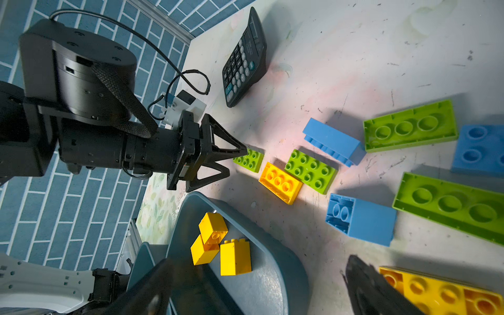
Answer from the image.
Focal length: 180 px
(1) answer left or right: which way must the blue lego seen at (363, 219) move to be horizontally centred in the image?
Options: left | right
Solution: left
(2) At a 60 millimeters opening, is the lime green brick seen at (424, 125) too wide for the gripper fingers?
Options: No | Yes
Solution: No
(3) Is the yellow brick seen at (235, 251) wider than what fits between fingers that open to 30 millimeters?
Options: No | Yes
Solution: Yes
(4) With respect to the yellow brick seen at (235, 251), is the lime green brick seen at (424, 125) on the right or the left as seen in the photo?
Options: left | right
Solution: right
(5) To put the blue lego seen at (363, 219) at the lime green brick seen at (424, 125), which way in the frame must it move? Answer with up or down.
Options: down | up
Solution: up
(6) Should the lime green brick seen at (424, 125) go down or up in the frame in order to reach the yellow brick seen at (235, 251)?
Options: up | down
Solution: down
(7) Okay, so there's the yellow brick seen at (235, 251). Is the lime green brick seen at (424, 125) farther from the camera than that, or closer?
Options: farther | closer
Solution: closer
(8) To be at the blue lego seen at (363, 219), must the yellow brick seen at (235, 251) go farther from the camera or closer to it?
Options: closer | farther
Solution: closer
